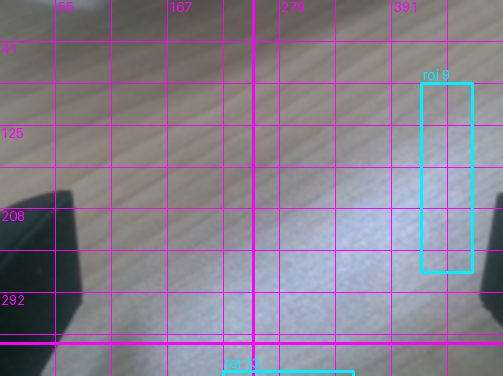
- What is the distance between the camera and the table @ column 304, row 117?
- 0.142 meters
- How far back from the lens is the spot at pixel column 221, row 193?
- 0.128 meters
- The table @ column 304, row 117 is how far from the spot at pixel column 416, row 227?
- 0.044 meters
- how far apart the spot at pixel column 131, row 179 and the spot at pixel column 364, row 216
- 0.061 meters
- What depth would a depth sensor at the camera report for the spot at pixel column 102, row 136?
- 0.141 meters
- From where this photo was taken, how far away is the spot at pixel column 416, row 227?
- 0.121 meters
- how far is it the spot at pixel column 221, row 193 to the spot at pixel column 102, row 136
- 0.040 meters
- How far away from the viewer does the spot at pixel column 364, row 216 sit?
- 0.123 meters
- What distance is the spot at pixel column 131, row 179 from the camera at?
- 0.132 meters
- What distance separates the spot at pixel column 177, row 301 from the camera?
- 0.113 meters
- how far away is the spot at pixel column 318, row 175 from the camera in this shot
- 0.131 meters
